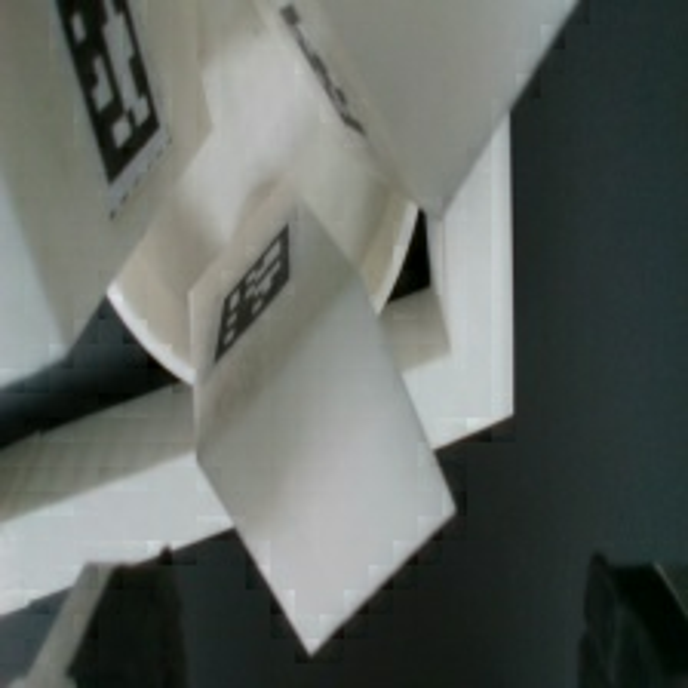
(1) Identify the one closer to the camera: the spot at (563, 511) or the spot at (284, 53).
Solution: the spot at (284, 53)
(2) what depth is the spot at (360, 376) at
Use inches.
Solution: 3.3 inches
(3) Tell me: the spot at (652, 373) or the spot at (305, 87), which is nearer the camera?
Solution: the spot at (305, 87)
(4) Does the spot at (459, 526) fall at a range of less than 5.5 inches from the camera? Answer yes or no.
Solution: no
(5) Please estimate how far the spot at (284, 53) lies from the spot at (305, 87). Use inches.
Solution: 0.3 inches
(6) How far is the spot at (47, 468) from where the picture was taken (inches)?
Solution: 6.7 inches
